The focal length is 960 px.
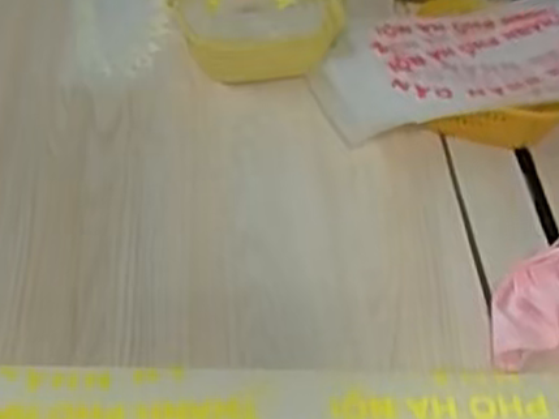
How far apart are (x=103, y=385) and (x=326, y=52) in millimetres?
421

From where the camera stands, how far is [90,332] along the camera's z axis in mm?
831

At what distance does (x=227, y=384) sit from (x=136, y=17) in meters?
0.646

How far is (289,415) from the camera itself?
0.686m

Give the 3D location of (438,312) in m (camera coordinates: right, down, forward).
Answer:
(0.127, 0.083, 0.818)

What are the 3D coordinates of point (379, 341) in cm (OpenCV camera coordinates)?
(7.9, 10.6, 80.8)

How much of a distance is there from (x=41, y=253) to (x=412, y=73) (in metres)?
0.383

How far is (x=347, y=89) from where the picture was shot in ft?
3.123

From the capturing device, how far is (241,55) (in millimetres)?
970

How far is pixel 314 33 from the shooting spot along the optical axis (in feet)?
3.037

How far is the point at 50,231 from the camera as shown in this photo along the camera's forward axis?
854mm

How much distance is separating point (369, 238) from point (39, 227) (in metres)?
0.293

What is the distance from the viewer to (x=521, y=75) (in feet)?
3.049

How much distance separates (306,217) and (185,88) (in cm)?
23.9

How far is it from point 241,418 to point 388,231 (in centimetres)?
24.8

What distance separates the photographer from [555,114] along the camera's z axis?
0.911 metres

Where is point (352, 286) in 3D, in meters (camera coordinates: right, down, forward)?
(0.059, 0.064, 0.833)

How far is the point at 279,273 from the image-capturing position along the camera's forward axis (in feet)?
2.756
